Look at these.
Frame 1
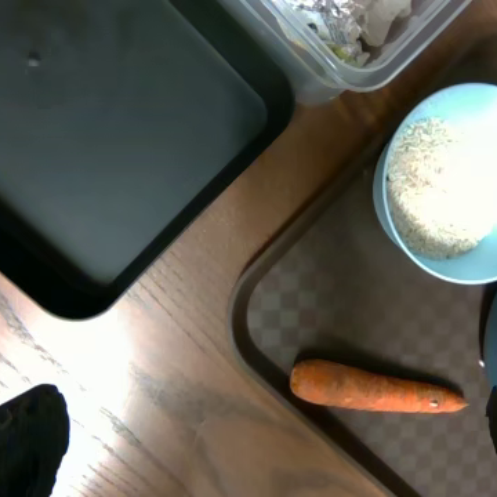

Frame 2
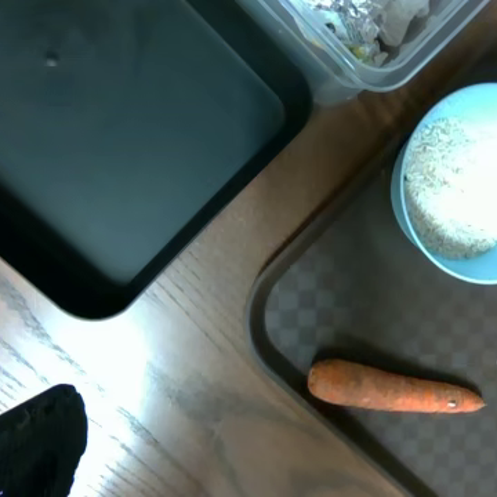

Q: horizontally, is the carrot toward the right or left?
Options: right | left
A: right
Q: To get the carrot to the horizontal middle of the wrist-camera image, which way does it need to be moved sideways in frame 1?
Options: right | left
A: left
